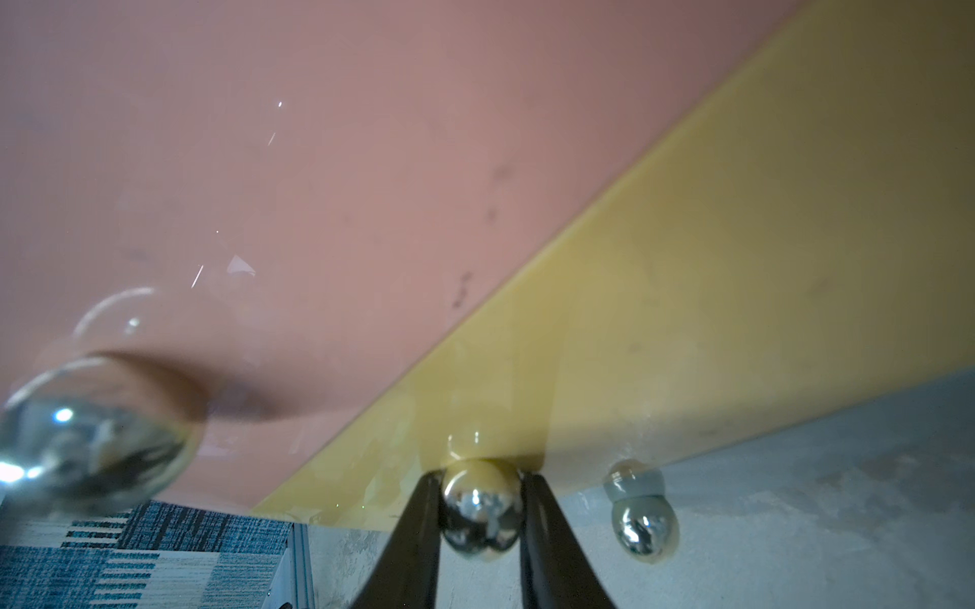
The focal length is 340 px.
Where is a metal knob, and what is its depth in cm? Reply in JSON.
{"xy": [482, 512], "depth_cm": 8.1}
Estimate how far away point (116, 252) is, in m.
0.042
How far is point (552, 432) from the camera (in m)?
0.079
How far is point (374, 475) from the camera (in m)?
0.094
